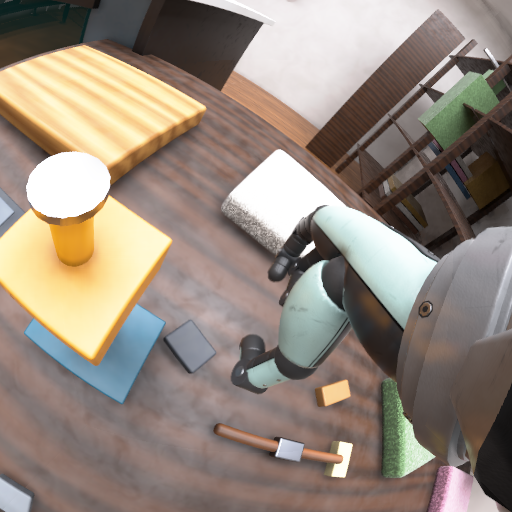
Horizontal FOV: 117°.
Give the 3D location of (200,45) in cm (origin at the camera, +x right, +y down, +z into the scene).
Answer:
(-23.5, -89.1, 77.9)

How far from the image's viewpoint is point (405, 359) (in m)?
0.047

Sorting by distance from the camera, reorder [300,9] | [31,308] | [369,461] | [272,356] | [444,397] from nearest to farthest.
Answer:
[444,397] < [31,308] < [272,356] < [369,461] < [300,9]

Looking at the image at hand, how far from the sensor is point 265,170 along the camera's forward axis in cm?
43.3

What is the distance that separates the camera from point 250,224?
379 mm

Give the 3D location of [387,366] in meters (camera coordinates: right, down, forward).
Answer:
(0.038, 0.032, 0.060)

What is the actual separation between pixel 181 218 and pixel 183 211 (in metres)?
0.014

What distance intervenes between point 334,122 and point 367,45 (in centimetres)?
149.9

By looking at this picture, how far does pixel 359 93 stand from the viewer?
2.059m

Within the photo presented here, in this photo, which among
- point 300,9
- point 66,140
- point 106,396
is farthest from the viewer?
point 300,9

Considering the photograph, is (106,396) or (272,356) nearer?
(272,356)

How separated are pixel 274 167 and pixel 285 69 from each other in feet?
11.561

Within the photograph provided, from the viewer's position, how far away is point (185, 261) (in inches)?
12.59

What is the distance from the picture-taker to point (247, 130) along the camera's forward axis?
1.917ft

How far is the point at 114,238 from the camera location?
100 millimetres

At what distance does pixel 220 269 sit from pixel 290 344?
9.95 inches

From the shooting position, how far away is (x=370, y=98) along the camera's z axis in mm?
2055

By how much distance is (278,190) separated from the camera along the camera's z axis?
422 millimetres

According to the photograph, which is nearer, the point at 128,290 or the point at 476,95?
the point at 128,290

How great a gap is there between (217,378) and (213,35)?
4.045 ft

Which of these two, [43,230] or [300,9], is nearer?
[43,230]

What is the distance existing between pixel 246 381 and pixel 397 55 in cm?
288.5

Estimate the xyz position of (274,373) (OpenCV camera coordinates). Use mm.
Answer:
(9, 56, 111)
